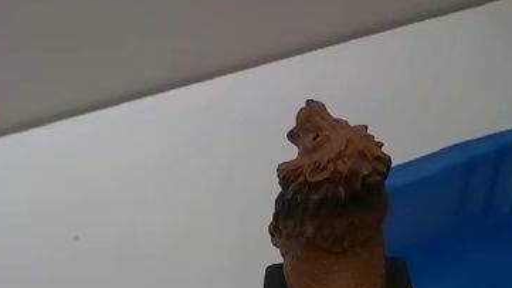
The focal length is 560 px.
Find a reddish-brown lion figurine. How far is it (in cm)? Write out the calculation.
Pixel: (329, 202)
Endpoints: (280, 248), (382, 247)
Size in the image = sqrt((382 - 280)^2 + (248 - 247)^2) = 102 px
True size: about 2.9 cm
Distance from the camera = focal length * true size / size in the image = 560 * 2.9 / 102 = 15.9 cm
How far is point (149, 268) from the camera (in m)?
0.350
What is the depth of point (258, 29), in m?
0.515
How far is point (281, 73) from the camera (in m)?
0.508
